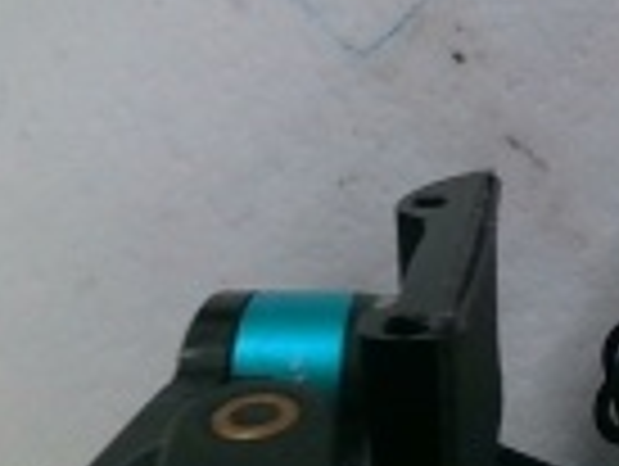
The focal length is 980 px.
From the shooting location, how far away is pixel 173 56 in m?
0.146

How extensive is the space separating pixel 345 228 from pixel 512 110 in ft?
0.090

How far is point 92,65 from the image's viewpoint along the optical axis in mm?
149

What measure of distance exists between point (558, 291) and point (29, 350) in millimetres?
72

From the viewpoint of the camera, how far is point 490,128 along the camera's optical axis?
130 mm

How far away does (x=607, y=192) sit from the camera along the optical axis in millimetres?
123

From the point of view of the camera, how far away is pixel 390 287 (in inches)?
5.17

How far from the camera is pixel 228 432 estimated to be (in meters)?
0.070

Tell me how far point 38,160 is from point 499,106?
6.5 cm

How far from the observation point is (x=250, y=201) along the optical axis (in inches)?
5.47

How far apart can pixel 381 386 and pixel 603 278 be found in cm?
5.9

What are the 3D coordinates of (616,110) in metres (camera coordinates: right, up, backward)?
(0.040, 0.016, -0.124)

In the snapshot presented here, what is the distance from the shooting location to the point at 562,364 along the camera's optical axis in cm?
12.2

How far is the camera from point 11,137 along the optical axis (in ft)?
0.497

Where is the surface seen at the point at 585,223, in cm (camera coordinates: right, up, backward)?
(3.6, 0.1, -12.4)

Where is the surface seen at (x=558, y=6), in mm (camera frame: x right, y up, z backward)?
(34, 31, -129)

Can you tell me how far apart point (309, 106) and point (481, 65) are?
0.96 inches
